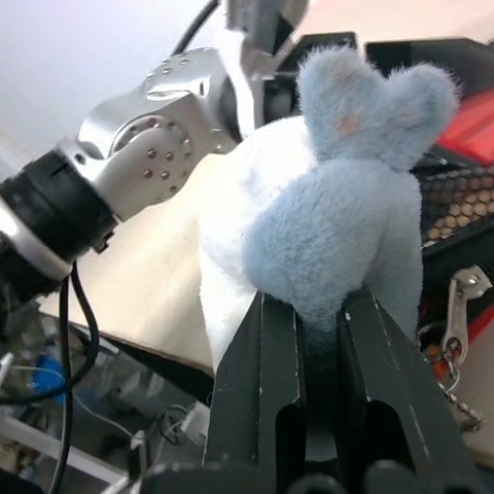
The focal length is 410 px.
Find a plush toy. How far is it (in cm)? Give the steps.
Location: (311, 211)
Edges: (300, 315), (350, 48)
Size in pixels = √((350 - 300)² + (315 - 48)²) = 272 px
Real size ≈ 5.6 cm
Depth = focal length · real size / size in pixels = 410 · 5.6 / 272 = 8.4 cm
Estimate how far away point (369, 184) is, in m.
0.082
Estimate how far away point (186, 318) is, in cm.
30.1
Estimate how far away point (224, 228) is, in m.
0.095
